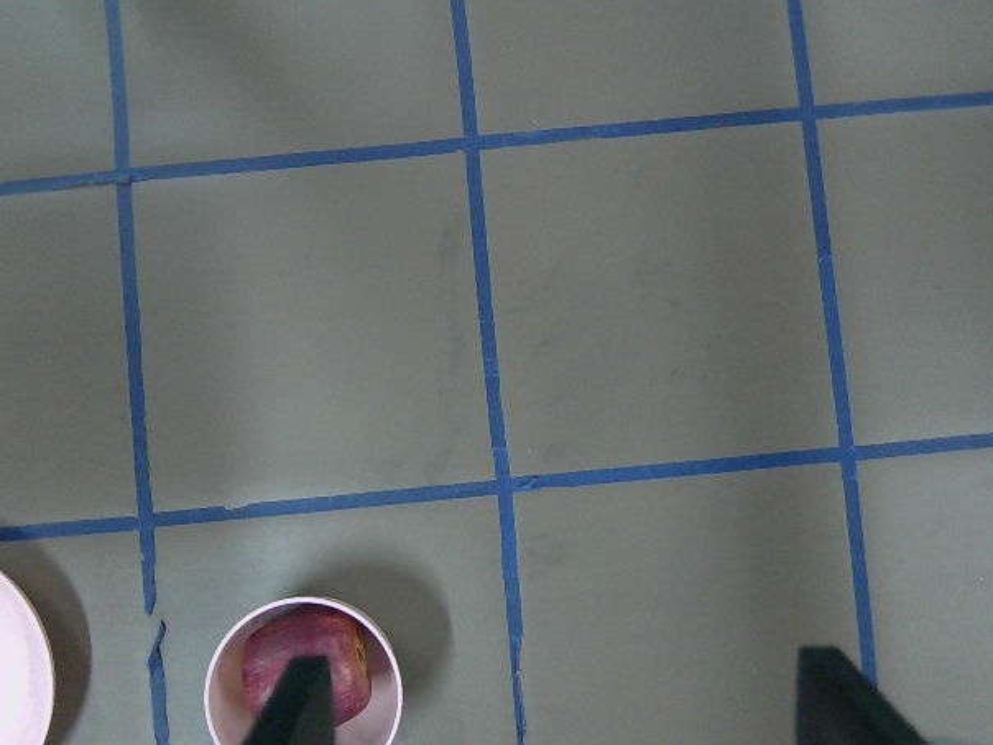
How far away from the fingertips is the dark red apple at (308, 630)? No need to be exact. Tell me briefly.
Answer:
Approximately 359 mm.
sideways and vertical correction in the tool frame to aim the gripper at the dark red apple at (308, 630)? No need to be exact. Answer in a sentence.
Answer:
It's 137 mm left and 124 mm down in the gripper's frame.
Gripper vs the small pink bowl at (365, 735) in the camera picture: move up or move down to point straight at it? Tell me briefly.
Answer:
Looks like down.
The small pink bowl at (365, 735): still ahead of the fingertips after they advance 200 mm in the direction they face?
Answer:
Yes
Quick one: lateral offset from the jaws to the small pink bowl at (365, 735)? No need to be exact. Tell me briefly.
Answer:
Estimate: 106 mm left.
